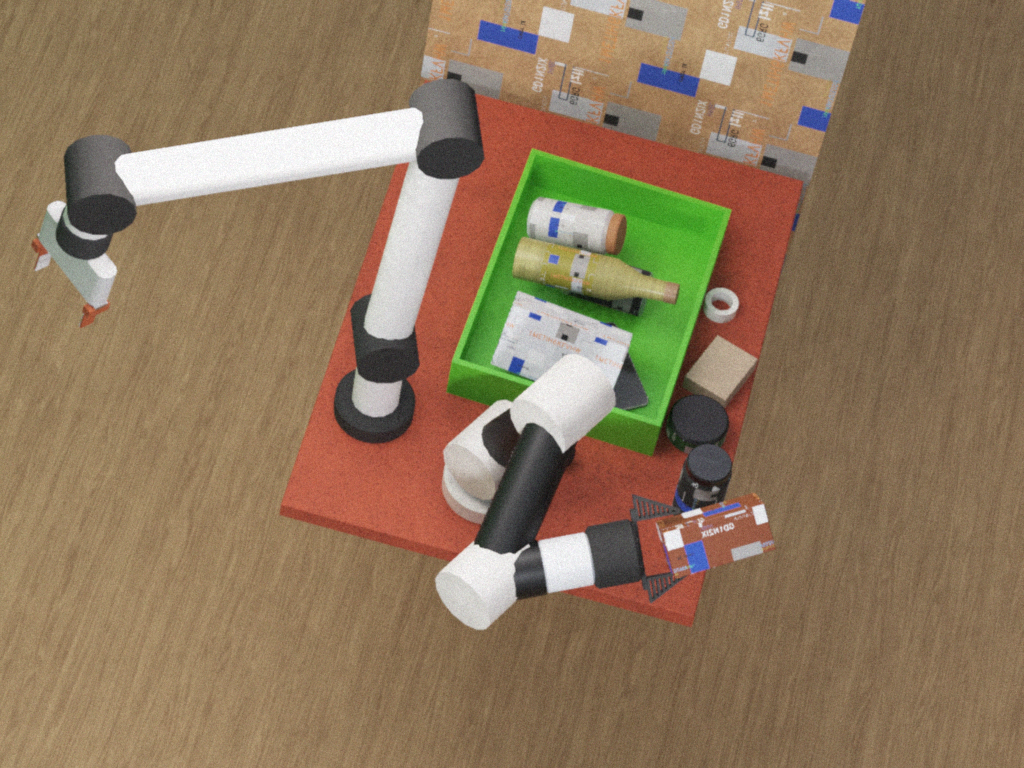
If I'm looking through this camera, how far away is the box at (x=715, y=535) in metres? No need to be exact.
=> 4.5 m
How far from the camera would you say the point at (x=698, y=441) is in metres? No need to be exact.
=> 4.9 m
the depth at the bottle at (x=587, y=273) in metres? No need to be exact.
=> 4.9 m
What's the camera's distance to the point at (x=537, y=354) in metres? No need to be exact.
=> 4.9 m
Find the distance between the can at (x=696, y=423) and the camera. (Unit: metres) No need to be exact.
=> 4.9 m
